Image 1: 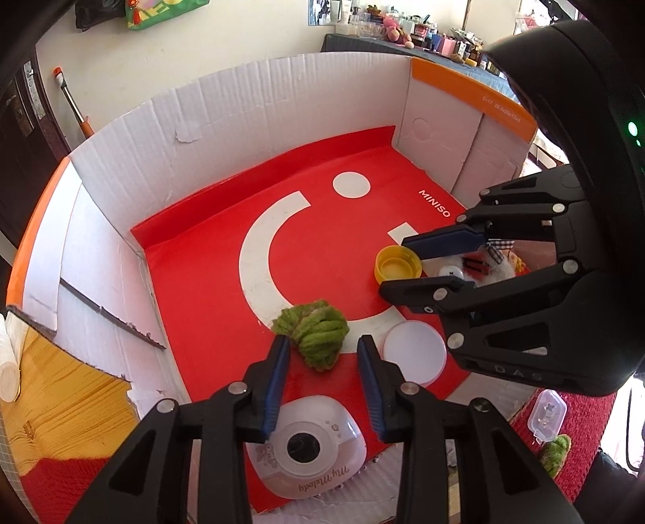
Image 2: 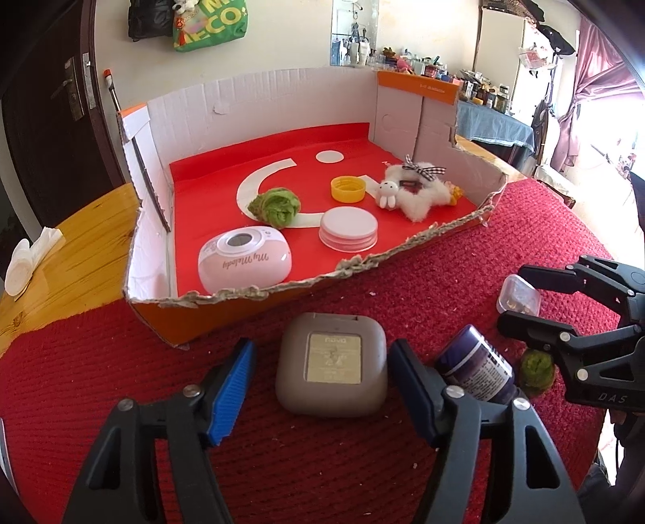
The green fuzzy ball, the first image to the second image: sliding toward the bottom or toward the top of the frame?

Toward the top

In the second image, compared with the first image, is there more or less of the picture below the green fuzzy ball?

More

